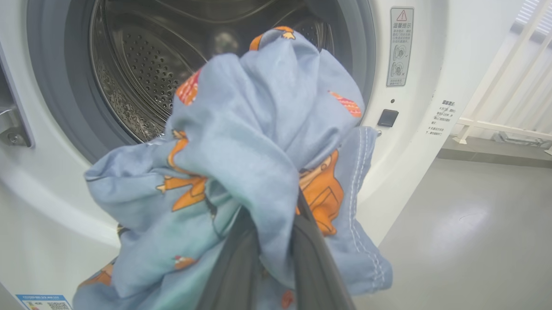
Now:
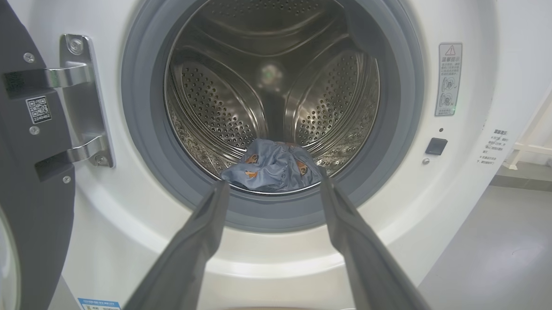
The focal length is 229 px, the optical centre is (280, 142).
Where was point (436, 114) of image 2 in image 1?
[388, 84]
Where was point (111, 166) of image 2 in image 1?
[28, 145]
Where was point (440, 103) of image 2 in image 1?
[391, 72]
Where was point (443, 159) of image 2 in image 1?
[394, 131]
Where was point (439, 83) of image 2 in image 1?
[391, 51]
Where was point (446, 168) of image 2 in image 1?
[397, 140]
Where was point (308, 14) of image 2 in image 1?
out of view
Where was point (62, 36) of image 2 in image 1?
out of view
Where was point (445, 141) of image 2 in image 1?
[396, 113]
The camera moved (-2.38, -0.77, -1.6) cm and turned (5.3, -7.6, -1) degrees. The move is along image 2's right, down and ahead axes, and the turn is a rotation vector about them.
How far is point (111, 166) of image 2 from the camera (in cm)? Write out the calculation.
In image 1: (28, 145)
Lens distortion: too large to triangulate
Depth ≈ 25.4 cm
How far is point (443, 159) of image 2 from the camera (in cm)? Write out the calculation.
In image 1: (394, 131)
Lens distortion: small
With the camera's turn undone = (394, 131) rotated by (-5.3, 7.6, 1) degrees = (435, 155)
Disparity in x = 435 − 443 = -8 px, too small to triangulate
Depth ≈ 28.6 cm
